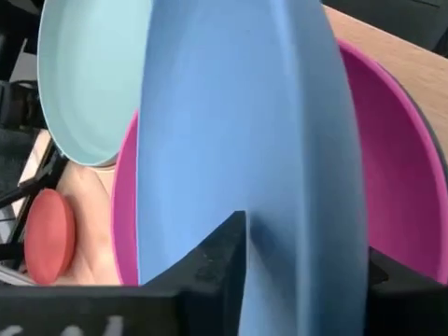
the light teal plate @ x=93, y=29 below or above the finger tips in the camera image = Above
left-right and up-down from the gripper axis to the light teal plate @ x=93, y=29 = Left by 0.161 meters; up by 0.081 meters
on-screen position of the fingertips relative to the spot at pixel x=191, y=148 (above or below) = Below
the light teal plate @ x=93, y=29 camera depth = 0.289 meters
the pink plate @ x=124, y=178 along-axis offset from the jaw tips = 0.099 meters
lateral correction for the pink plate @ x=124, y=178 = Left
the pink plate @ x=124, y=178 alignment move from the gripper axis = Left by 0.098 meters; down by 0.024 meters
